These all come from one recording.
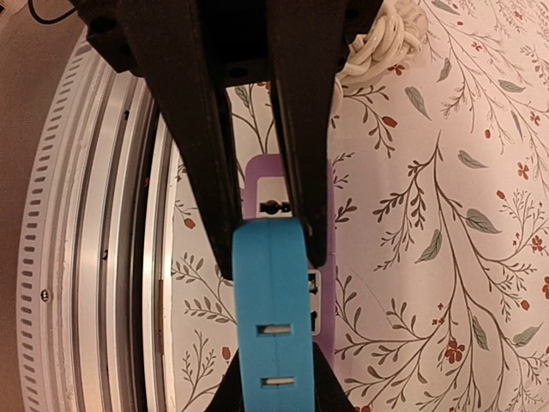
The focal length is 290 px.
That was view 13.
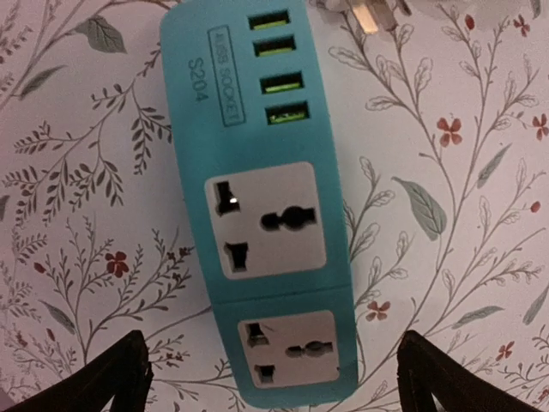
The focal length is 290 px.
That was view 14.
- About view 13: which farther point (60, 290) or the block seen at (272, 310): Point (60, 290).
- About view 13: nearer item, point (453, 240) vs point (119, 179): Point (453, 240).
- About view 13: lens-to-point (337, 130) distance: 195 mm.
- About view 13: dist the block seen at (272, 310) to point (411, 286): 137 mm.
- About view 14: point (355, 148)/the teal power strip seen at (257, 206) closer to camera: The teal power strip seen at (257, 206).
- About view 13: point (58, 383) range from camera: 164 mm.
